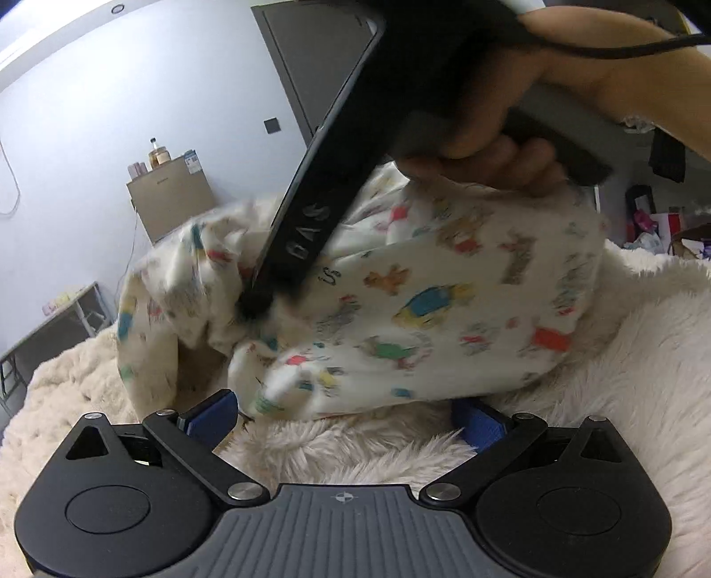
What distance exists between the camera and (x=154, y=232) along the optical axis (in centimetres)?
139.3

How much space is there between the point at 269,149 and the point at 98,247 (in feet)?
4.014

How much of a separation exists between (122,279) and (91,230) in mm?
378

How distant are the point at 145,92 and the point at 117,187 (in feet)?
2.040

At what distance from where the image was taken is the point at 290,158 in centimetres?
193.1

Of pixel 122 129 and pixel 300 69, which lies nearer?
pixel 122 129

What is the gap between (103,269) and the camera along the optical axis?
64.86 inches

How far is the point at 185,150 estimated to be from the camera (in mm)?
1659

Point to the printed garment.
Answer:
(445, 311)

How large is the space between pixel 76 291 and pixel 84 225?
41.3 centimetres

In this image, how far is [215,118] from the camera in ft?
5.457

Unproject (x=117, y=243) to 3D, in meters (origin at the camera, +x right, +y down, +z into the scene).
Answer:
(-1.370, -0.435, 1.648)

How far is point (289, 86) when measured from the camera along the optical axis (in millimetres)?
1744

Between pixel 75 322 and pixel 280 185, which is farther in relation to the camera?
pixel 280 185

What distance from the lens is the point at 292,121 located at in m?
1.852

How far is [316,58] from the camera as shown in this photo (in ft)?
5.659

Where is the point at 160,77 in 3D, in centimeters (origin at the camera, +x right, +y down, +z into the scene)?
(-112.7, -146.0, 142.1)
